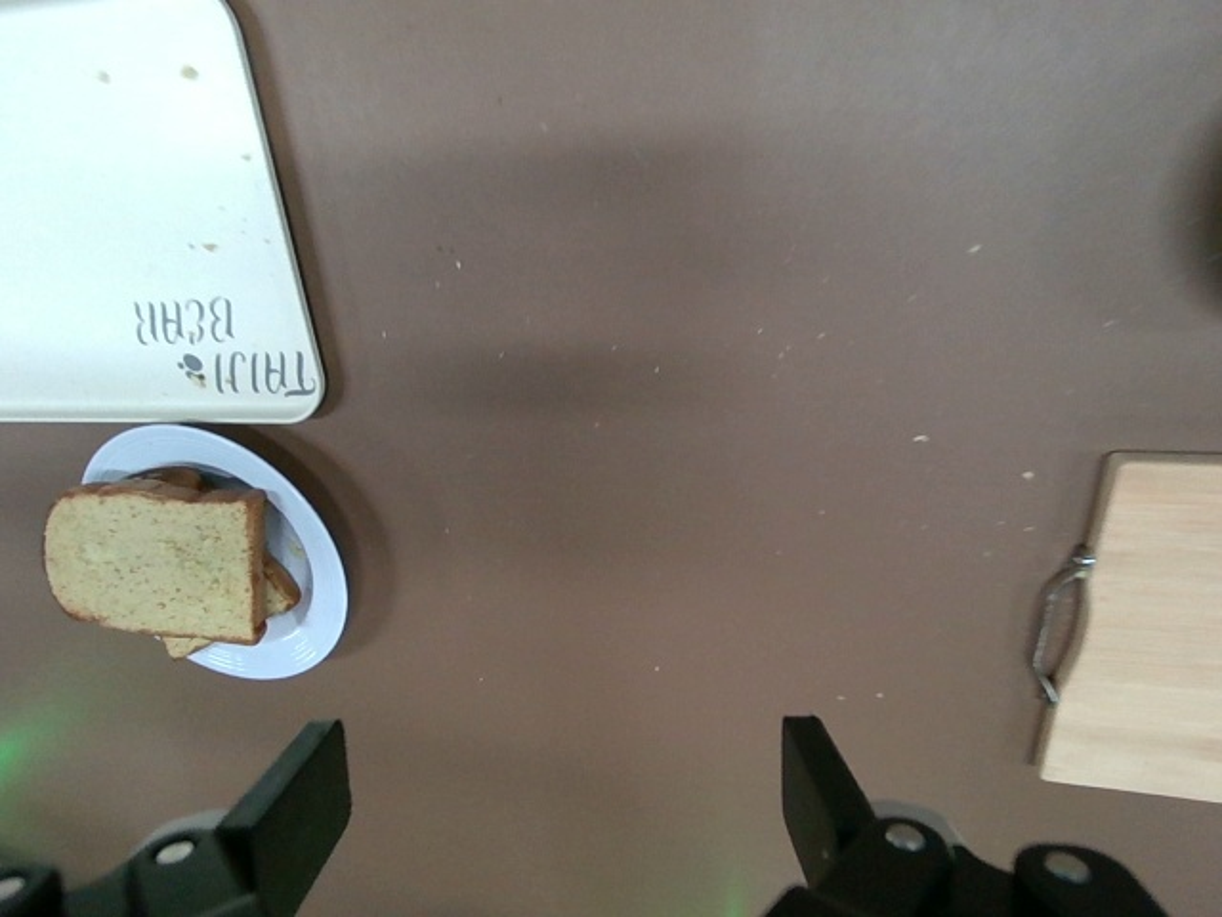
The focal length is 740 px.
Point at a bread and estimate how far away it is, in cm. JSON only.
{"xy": [146, 554], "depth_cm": 50.5}
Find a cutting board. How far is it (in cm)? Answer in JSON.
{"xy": [1135, 725], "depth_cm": 46.3}
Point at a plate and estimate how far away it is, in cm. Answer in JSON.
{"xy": [302, 635], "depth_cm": 56.5}
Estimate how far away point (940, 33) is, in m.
0.35
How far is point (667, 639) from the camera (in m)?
0.53
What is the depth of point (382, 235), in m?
0.45
